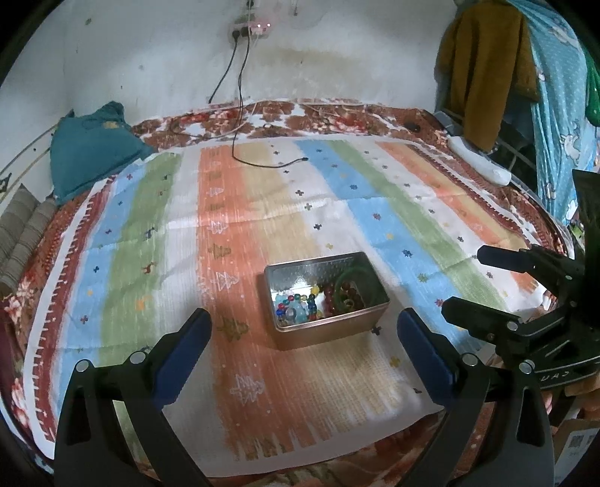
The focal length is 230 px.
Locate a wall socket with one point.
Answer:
[251,27]

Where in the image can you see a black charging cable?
(266,166)

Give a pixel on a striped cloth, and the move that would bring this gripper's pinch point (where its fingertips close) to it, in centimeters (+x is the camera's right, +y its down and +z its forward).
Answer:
(233, 232), offset (-13.0, -6.1, 27.9)

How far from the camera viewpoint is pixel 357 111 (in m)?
0.971

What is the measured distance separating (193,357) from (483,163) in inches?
48.14

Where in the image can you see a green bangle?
(352, 275)

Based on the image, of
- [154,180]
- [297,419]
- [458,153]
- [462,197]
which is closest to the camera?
[297,419]

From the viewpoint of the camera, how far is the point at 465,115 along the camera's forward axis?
85.4 centimetres

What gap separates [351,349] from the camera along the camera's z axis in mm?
276

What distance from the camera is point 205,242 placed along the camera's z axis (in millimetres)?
382

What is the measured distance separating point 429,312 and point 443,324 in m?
0.033

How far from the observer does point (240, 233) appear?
0.410m

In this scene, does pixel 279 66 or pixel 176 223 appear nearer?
pixel 176 223

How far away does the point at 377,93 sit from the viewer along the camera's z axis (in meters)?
1.013

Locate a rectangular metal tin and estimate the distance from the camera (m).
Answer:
(365, 328), 0.289 m

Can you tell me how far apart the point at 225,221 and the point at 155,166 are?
1.256 ft

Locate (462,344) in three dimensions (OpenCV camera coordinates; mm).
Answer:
(244, 150, 271)

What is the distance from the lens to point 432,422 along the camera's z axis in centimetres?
18.3

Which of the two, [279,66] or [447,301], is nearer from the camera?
[447,301]

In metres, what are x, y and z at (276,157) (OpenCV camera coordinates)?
(-0.081, -0.261, 0.636)

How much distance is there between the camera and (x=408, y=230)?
0.464 meters

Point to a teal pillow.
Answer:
(89, 146)

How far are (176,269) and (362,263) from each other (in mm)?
290
